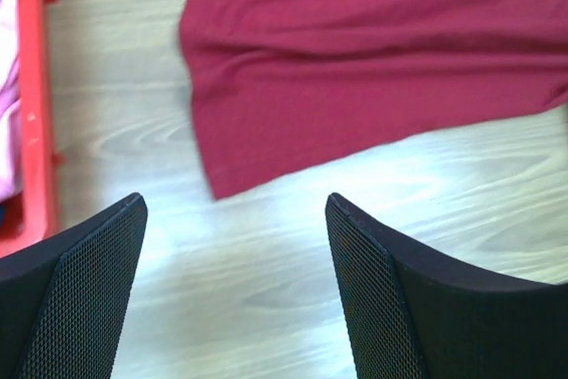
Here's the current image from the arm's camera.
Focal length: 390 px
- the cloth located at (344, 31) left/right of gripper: right
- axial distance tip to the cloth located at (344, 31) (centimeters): 25
